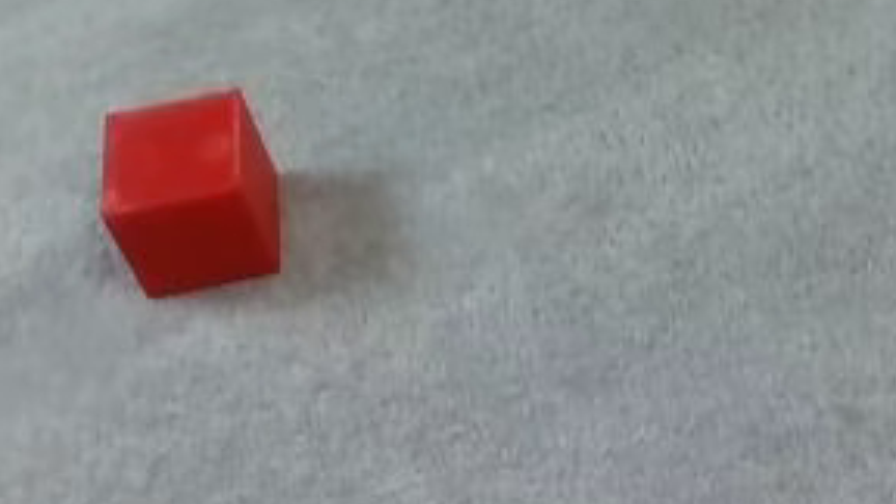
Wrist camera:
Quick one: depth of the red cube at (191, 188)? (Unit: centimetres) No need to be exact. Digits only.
51
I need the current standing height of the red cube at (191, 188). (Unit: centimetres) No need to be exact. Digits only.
4
